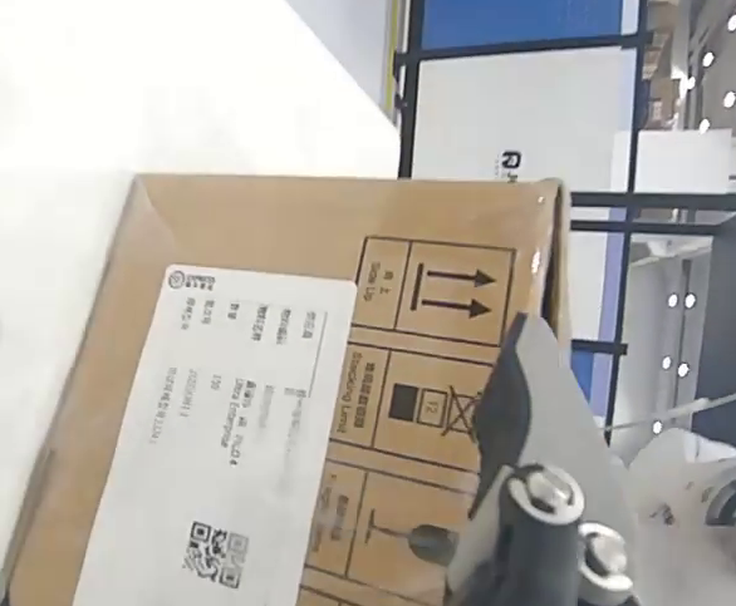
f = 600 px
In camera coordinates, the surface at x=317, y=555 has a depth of 17.5 cm.
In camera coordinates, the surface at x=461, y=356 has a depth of 18.6 cm.
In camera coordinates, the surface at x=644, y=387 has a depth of 318.3 cm.
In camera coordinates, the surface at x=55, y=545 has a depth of 18.1 cm.
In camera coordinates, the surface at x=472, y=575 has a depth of 8.3 cm.
